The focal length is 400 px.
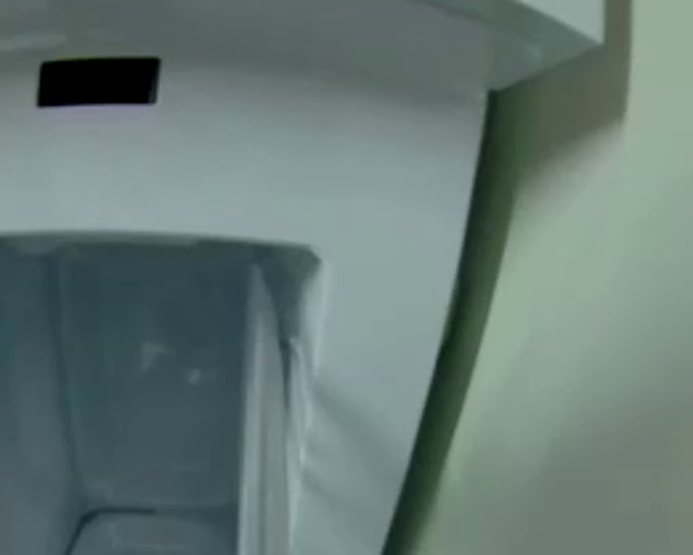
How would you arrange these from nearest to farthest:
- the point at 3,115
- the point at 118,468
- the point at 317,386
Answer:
the point at 3,115
the point at 317,386
the point at 118,468

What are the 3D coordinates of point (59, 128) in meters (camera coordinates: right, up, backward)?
(-0.058, 0.036, -0.075)

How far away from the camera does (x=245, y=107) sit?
84 millimetres

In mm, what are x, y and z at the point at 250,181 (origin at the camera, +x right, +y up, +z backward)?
(-19, 21, -86)

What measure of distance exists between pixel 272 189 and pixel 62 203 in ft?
0.148

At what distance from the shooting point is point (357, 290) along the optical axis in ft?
0.315

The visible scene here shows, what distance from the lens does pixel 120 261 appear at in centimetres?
27.1

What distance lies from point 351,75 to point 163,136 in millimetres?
40

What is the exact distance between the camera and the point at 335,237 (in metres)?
0.094

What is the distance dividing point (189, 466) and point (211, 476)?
24mm

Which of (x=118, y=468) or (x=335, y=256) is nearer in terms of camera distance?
(x=335, y=256)

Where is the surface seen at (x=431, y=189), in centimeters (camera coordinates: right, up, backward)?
(1.9, 2.0, -9.4)

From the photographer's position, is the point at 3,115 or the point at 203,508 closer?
the point at 3,115

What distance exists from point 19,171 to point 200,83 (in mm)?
42

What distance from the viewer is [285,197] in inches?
3.50

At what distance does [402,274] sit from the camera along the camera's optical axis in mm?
96

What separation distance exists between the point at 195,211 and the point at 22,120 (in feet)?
0.142

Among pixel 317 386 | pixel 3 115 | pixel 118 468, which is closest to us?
pixel 3 115

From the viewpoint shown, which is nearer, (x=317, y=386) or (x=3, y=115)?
(x=3, y=115)

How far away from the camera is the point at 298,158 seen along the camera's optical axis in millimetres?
87

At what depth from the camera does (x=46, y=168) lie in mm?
75

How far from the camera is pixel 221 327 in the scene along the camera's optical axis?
0.327 metres
